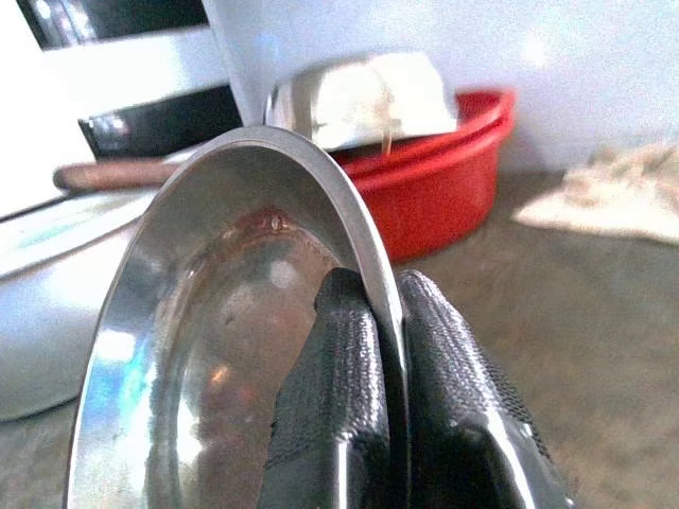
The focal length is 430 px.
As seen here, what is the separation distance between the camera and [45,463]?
0.265m

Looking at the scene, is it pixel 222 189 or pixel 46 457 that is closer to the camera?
pixel 222 189

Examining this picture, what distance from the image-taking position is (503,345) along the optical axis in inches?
10.20

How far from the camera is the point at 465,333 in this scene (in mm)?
69

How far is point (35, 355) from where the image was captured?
0.944 feet

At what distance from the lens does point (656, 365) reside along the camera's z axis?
0.709ft

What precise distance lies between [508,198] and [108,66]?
0.592 m

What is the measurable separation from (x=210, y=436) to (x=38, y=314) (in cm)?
18.4

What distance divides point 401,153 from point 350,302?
0.253m

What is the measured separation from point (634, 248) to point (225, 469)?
316 millimetres

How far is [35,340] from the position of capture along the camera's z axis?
0.283 meters

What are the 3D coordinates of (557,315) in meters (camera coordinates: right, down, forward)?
(0.138, 0.042, 0.271)

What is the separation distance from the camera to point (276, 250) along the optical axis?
15.9 cm

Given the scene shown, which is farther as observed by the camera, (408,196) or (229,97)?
(229,97)

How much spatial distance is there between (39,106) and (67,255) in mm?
434

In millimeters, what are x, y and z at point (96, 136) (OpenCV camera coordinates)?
(-359, -167, 631)

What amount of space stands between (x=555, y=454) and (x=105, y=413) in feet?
0.642

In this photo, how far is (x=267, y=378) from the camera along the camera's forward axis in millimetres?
154

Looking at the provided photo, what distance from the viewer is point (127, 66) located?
25.56 inches

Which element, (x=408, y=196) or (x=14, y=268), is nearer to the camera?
(x=14, y=268)

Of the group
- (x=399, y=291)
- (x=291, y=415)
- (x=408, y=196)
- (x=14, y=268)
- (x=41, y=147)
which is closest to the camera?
(x=291, y=415)

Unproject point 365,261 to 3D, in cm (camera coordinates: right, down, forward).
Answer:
(0.5, 0.2, 8.3)

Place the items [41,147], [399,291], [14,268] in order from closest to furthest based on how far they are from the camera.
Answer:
[399,291] → [14,268] → [41,147]
